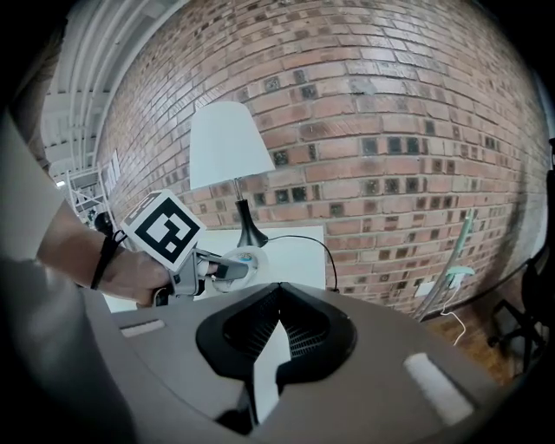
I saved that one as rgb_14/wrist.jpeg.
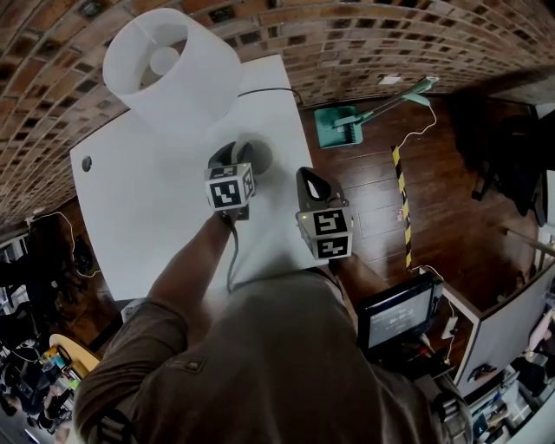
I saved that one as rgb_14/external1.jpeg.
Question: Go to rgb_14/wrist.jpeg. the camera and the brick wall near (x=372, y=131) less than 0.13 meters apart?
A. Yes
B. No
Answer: B

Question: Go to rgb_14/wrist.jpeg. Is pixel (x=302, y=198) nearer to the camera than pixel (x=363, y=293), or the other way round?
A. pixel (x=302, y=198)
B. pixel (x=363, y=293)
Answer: A

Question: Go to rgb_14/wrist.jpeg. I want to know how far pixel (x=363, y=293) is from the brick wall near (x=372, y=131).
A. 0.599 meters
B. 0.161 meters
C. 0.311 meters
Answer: A

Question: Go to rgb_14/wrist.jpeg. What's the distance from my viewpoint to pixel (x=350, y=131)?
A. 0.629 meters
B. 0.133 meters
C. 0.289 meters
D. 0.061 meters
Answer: C

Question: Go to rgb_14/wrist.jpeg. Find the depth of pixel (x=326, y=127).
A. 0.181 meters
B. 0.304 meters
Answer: B

